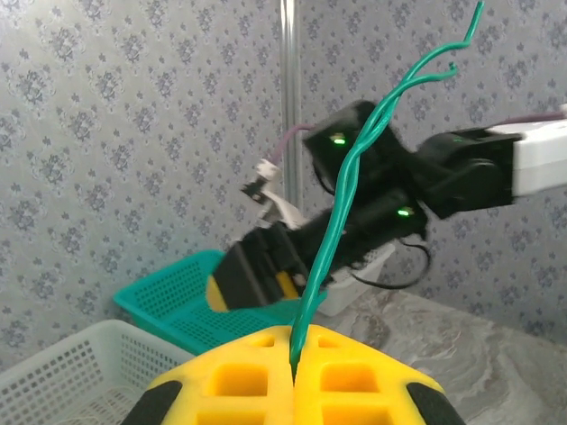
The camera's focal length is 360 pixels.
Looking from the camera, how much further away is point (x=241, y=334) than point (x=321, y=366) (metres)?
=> 0.644
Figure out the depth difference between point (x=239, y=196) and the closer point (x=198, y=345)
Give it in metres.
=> 0.386
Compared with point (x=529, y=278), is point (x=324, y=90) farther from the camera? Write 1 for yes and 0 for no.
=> 1
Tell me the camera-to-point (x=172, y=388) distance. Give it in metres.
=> 0.062
